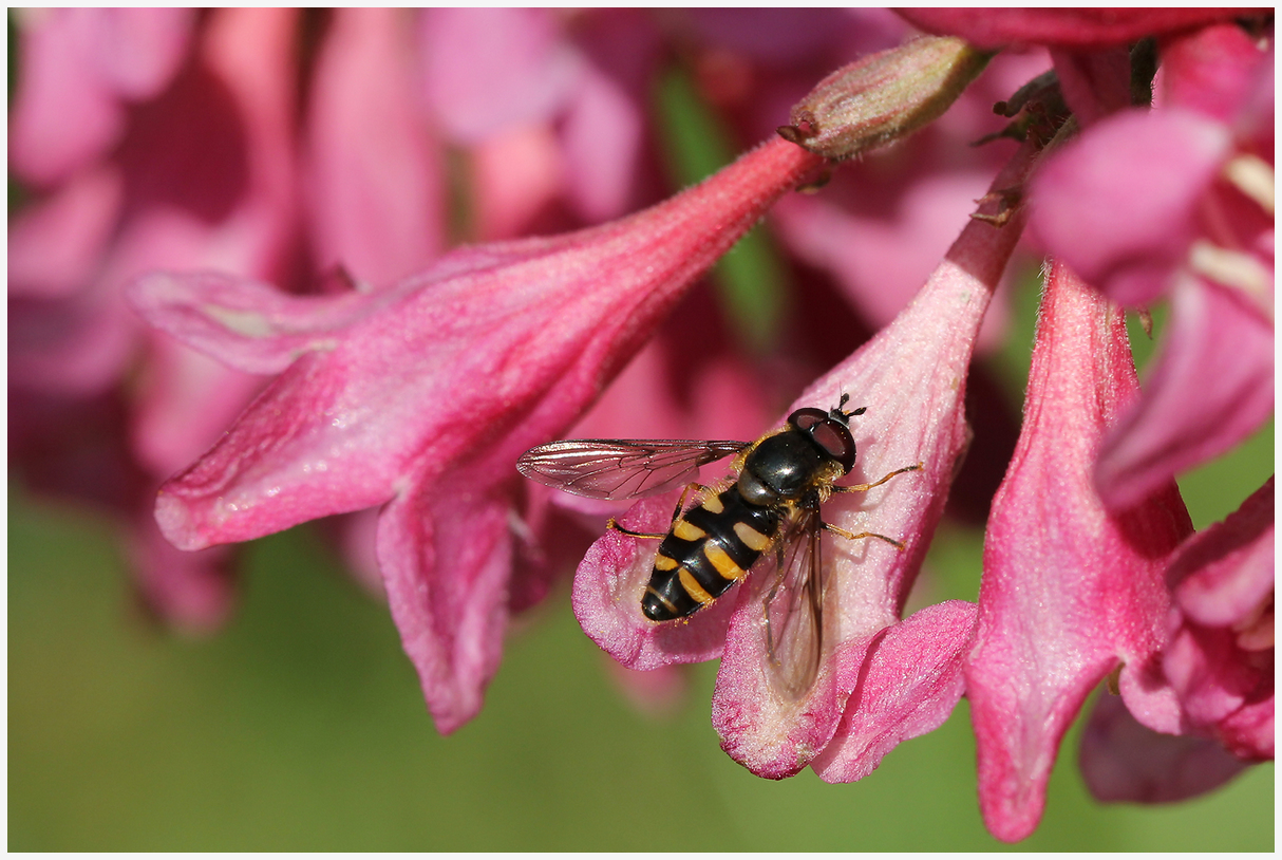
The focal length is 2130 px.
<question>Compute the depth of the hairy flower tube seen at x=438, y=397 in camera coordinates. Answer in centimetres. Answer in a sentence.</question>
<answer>The hairy flower tube seen at x=438, y=397 has a depth from the camera of 7.2 cm.</answer>
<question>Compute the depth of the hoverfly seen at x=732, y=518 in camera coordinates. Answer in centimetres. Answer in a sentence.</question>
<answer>The hoverfly seen at x=732, y=518 has a depth from the camera of 8.0 cm.</answer>
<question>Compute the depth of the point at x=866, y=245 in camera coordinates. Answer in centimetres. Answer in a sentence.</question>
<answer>The point at x=866, y=245 has a depth from the camera of 10.5 cm.</answer>
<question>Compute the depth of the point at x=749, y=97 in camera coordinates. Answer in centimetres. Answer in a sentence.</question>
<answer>The point at x=749, y=97 has a depth from the camera of 10.4 cm.</answer>
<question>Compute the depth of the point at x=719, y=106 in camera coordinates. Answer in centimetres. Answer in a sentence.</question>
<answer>The point at x=719, y=106 has a depth from the camera of 10.6 cm.</answer>
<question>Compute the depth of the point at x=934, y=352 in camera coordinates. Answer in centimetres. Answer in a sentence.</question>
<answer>The point at x=934, y=352 has a depth from the camera of 7.1 cm.</answer>
